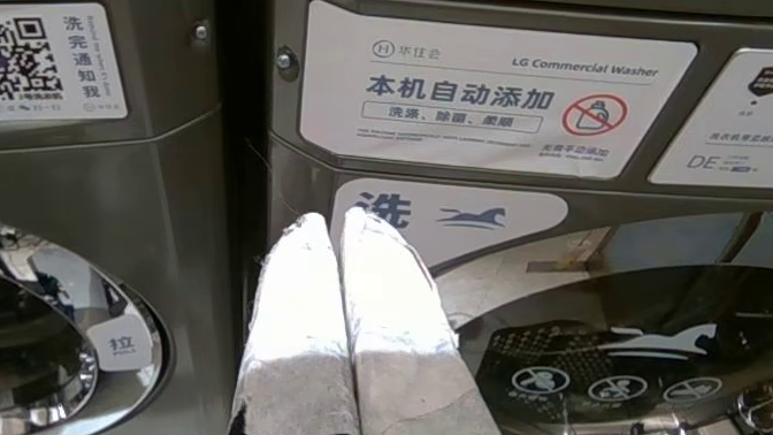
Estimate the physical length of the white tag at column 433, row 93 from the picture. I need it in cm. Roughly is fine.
19 centimeters.
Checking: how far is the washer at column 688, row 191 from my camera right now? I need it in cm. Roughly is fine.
45 centimeters.
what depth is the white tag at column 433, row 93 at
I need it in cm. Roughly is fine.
40 centimeters.
